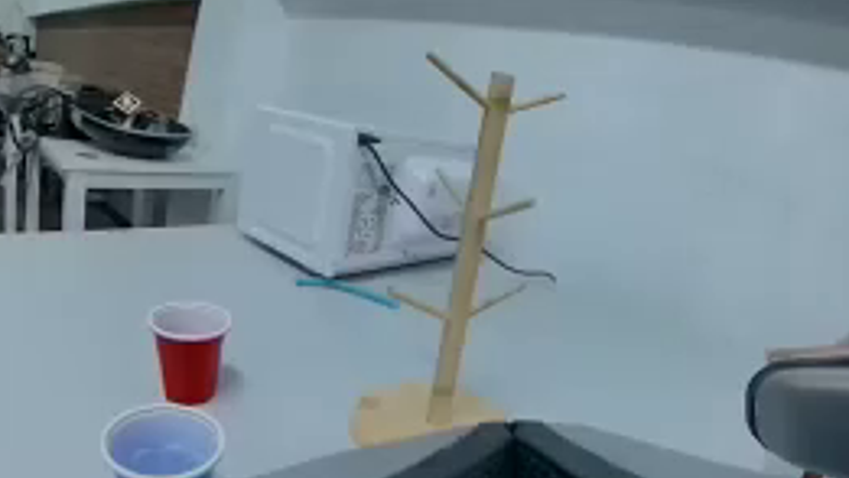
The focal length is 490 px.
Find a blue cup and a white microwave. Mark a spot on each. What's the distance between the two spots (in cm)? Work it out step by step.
Blue cup: at (161, 450), depth ~ 25.4 cm
White microwave: at (343, 196), depth ~ 73.5 cm
Difference in the image plane ~ 15.2 cm
Depth difference = 73.5 - 25.4 = 48.1 cm
Distance = sqrt(difference in the image plane**2 + depth difference**2) = sqrt(15.2**2 + 48.1**2) = 50.4 cm
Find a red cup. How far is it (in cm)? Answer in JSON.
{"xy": [183, 372], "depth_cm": 36.9}
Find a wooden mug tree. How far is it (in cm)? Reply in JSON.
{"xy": [408, 411], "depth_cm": 44.6}
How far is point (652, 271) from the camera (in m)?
1.067
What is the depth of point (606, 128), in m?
1.141
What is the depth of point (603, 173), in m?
1.137
